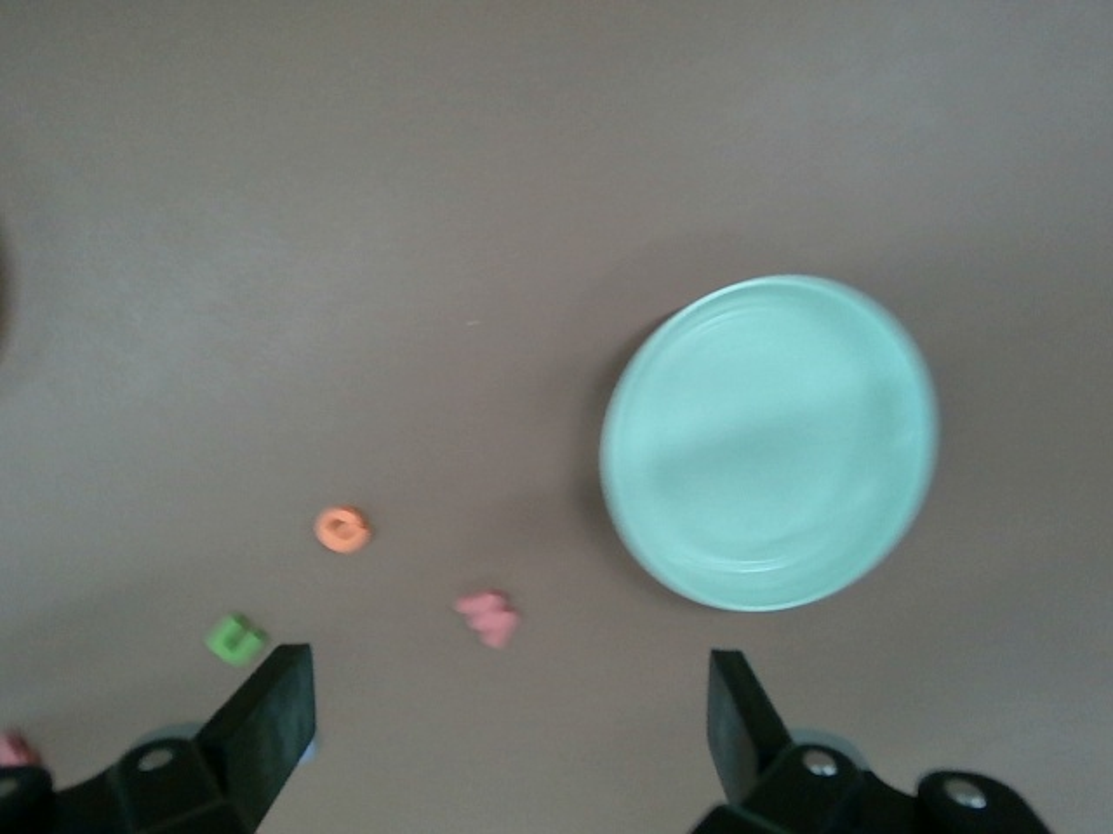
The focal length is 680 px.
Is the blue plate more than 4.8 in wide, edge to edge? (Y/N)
Y
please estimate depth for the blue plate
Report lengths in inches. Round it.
Close to 16 in.
